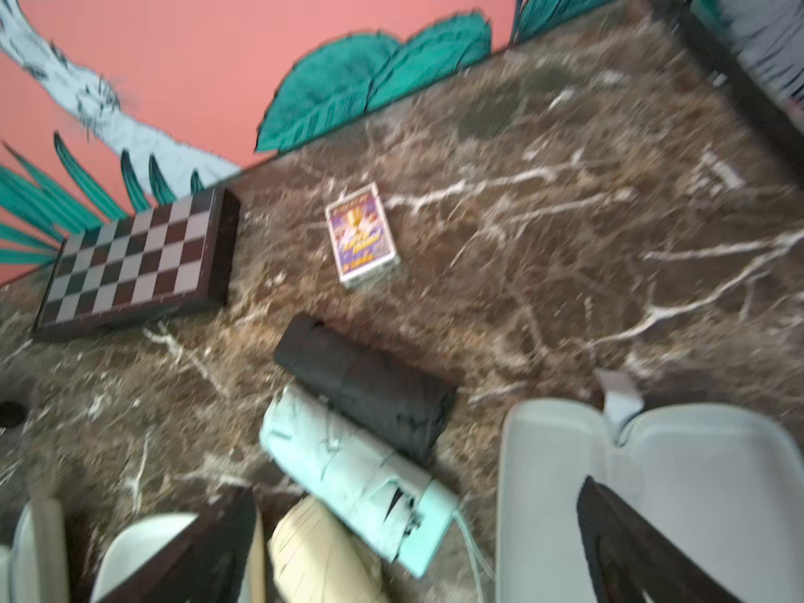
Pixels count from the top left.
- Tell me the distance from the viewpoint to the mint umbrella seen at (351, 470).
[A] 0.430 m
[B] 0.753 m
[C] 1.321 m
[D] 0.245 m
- [D]
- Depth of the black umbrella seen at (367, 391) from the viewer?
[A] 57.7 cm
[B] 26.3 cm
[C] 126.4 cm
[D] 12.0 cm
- [B]
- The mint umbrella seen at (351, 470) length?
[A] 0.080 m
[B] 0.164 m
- [B]
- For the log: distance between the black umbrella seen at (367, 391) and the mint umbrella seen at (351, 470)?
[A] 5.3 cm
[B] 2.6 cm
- [A]
